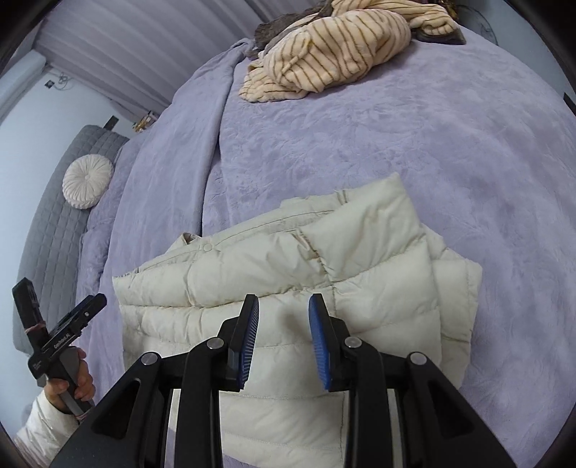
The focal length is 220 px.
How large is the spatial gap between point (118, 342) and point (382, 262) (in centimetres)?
59.0

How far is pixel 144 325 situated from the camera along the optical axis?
219mm

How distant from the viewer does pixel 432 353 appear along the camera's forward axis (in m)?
0.114

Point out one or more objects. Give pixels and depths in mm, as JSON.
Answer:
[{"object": "jacket", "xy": [288, 274], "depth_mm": 158}]

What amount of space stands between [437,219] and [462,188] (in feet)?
0.153

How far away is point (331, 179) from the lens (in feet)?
0.797

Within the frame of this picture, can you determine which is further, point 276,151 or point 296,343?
point 276,151

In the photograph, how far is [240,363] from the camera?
6.9 centimetres

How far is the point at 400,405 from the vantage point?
5.4 centimetres

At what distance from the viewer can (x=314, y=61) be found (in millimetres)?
272

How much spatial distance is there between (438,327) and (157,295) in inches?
10.26

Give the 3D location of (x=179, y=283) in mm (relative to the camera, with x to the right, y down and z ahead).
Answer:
(-98, 36, 193)

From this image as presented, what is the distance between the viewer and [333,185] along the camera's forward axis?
0.238m

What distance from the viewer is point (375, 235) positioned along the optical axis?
5.53 inches

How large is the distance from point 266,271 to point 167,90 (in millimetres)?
1936

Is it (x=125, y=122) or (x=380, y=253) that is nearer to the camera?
(x=380, y=253)

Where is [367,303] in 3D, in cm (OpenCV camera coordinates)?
(5.5, 3.8, 13.5)
